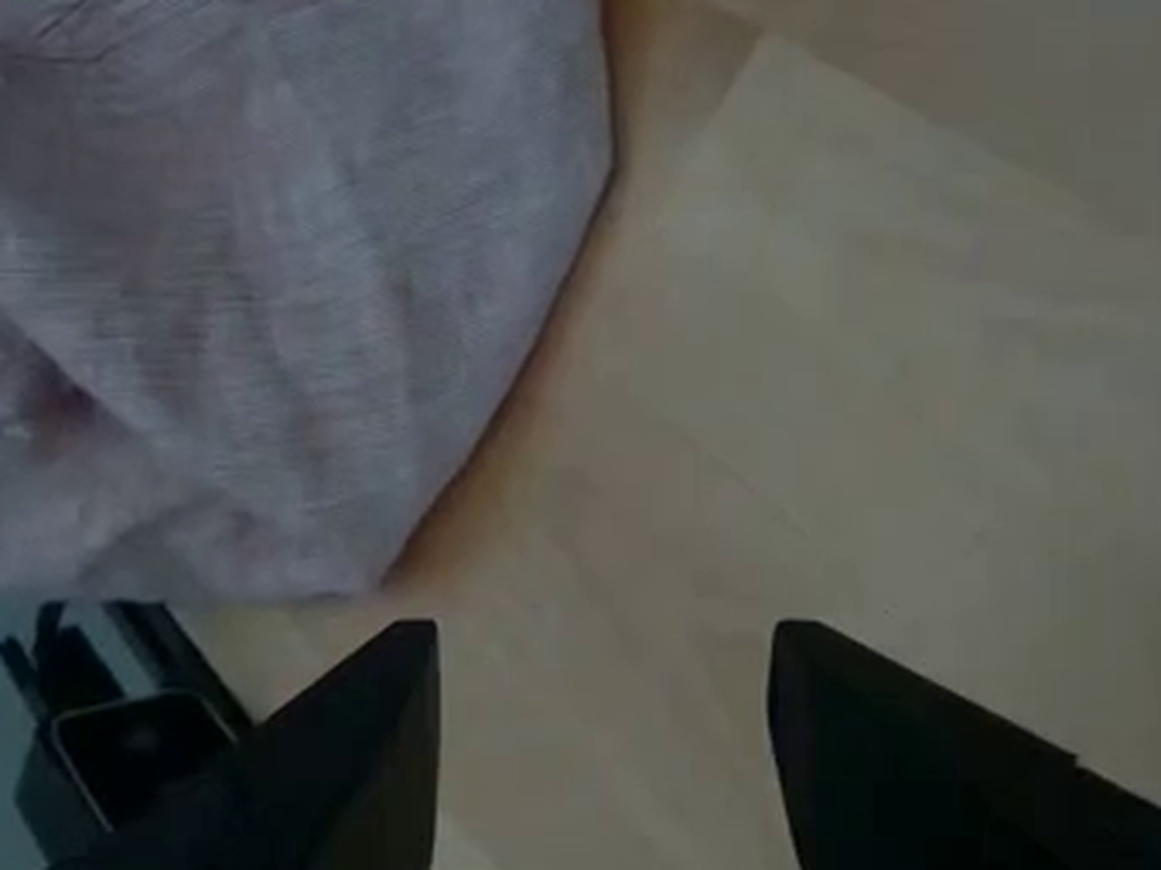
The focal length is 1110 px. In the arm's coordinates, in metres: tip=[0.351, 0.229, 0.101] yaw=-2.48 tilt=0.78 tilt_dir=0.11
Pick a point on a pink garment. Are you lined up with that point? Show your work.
Pink garment: pixel (121, 172)
Spot straight below the gripper: (945, 589)
Gap right in the image ≈ -0.143 m
Gap up in the image ≈ 0.082 m
Image right, in the arm's axes = (cos(yaw), sin(yaw)) = (cos(-2.48), sin(-2.48)) = (-0.789, -0.614)
Image up, in the arm's axes = (-sin(yaw), cos(yaw)) = (0.614, -0.789)
Move = gap right × image right + gap up × image up = -0.143 × (-0.789, -0.614) + 0.082 × (0.614, -0.789) = (0.163, 0.023) m
Goal = tip + move = (0.351, 0.229) + (0.163, 0.023) = (0.514, 0.252) m
Length of the move = √(0.163² + 0.023²) = 0.165 m
Lined up (within 0.02 m)? 0.165 ≥ 0.02, so no
